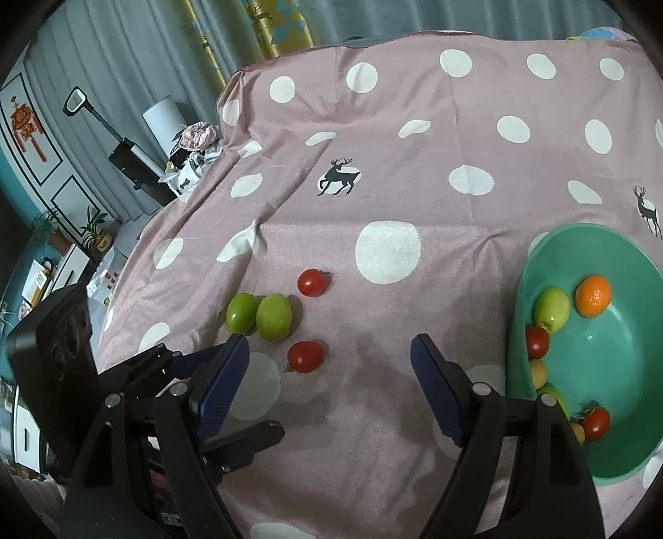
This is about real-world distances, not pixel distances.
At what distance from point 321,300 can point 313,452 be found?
14.9 centimetres

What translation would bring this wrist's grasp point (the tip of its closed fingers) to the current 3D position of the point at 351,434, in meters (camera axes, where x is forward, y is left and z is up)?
(0.042, -0.013, -0.093)

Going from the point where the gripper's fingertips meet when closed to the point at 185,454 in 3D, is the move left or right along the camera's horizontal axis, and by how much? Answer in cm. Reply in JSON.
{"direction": "left", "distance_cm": 3.9}

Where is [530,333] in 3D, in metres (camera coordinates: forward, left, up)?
(0.155, -0.159, -0.050)

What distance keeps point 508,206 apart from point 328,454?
1.104 feet

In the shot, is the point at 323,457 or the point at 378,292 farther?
the point at 378,292

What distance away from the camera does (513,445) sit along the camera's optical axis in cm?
10.8

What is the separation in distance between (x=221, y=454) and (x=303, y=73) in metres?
0.636

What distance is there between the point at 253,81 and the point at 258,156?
0.222 metres

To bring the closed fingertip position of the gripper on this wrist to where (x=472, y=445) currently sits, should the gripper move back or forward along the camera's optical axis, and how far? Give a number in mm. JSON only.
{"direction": "back", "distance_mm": 80}

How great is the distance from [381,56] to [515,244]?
1.505ft

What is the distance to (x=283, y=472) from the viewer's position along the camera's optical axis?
0.159 metres

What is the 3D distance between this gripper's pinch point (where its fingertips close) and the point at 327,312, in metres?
0.121

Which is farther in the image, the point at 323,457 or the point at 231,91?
the point at 231,91

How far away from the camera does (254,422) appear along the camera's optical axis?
195 millimetres

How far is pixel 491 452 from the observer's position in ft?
0.144

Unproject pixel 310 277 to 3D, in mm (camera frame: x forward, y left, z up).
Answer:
(253, 23, -7)

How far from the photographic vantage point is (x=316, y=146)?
466mm

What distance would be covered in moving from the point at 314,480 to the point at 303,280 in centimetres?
18.9

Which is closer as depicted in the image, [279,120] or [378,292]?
[378,292]

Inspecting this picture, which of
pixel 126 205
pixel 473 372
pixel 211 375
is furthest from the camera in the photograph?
pixel 126 205

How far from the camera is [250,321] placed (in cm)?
24.5

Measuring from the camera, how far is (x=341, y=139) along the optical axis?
465 millimetres

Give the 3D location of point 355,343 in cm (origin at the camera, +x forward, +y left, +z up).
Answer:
(22.1, -2.0, -6.5)

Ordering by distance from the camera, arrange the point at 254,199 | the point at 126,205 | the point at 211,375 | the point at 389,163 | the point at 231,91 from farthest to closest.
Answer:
the point at 126,205
the point at 231,91
the point at 254,199
the point at 389,163
the point at 211,375

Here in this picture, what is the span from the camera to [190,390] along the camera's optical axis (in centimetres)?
7.0

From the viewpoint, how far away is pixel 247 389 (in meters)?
0.217
